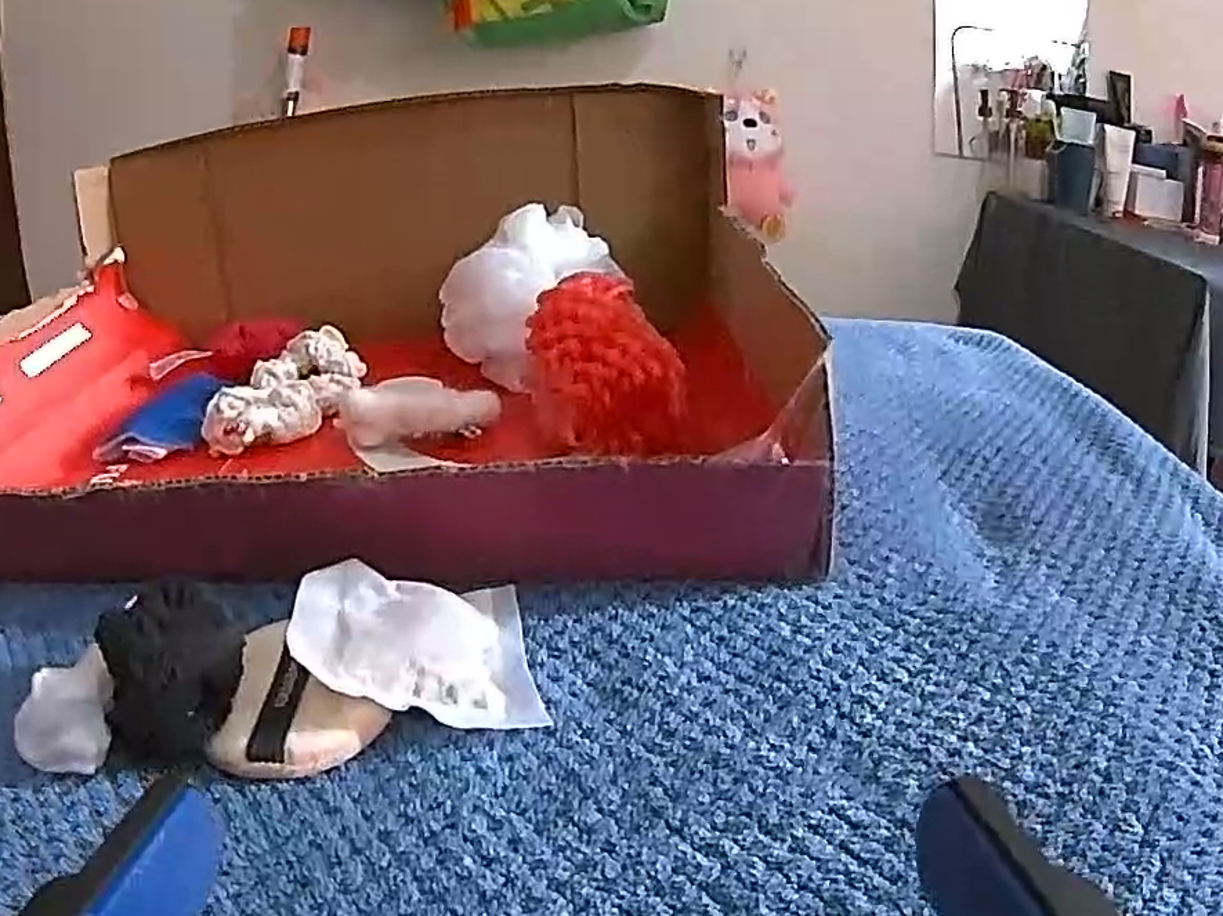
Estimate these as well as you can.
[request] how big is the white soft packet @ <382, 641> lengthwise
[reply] 5.9 cm
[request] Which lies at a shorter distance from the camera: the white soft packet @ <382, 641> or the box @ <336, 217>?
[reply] the white soft packet
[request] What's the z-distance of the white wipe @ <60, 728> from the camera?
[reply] 17.2 cm
